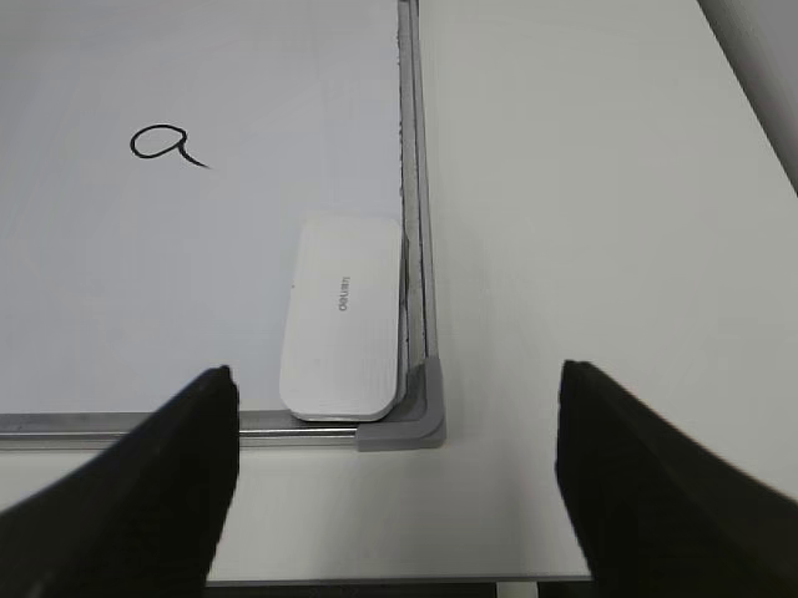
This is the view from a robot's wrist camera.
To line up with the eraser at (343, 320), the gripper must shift left.
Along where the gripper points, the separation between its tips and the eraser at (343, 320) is 19.7 centimeters.
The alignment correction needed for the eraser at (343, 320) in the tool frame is 2.5 centimeters to the left and 8.8 centimeters down.
